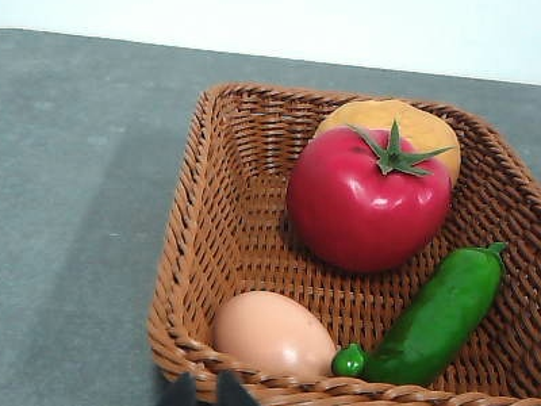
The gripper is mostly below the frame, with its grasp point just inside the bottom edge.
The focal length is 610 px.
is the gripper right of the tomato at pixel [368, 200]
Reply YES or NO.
NO.
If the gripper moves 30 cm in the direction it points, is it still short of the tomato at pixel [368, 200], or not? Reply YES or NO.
NO.
